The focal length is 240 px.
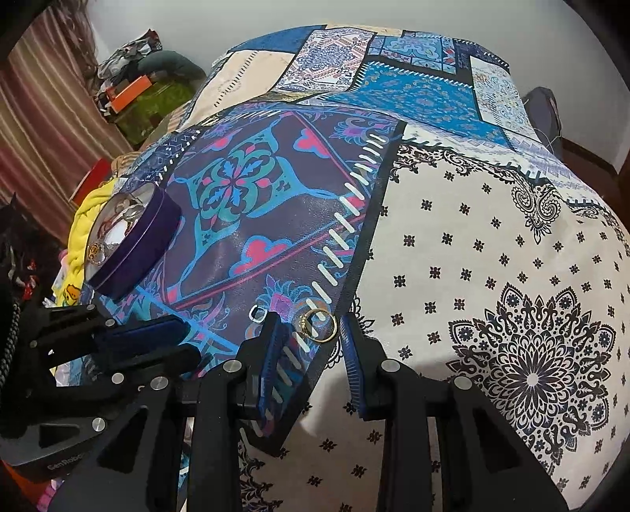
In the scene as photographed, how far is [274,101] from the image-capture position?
240 millimetres

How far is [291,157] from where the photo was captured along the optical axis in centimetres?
15.8

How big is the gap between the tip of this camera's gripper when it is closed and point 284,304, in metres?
0.02

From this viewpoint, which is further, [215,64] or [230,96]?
[215,64]

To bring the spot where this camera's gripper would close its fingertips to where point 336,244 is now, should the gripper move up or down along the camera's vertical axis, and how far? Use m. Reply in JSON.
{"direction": "up", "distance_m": 0.045}

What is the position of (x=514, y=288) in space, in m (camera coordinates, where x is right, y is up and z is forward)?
(0.114, -0.016, 0.097)

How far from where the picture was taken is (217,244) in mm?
154

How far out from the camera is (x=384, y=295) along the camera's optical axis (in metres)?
0.12

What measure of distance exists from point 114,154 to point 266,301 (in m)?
1.93

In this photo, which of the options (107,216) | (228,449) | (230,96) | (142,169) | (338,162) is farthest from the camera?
(230,96)

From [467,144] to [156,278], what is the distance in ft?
0.93

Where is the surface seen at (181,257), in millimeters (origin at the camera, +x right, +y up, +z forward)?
(-91, 2, 158)

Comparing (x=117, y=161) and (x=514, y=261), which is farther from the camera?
(x=117, y=161)

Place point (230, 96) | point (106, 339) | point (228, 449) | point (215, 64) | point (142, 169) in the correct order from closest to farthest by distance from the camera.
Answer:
1. point (228, 449)
2. point (106, 339)
3. point (142, 169)
4. point (230, 96)
5. point (215, 64)

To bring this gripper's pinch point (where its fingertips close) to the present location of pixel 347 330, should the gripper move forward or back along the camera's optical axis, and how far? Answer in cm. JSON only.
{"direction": "back", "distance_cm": 2.8}

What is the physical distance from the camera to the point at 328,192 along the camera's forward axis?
13.9cm

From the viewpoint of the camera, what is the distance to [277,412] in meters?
0.10

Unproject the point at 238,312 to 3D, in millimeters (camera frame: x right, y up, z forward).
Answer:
(-40, -30, 136)

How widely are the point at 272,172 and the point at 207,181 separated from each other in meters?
0.06

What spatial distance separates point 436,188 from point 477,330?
83 millimetres

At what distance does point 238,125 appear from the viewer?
0.21 m

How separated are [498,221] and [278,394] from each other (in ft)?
0.51

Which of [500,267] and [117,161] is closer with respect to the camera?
[500,267]

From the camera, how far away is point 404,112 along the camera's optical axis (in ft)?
0.84

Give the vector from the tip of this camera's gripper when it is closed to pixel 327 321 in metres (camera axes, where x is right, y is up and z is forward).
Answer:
(0.009, 0.004, -0.005)

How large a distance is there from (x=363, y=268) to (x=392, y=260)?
0.054ft

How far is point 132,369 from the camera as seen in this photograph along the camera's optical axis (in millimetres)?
88
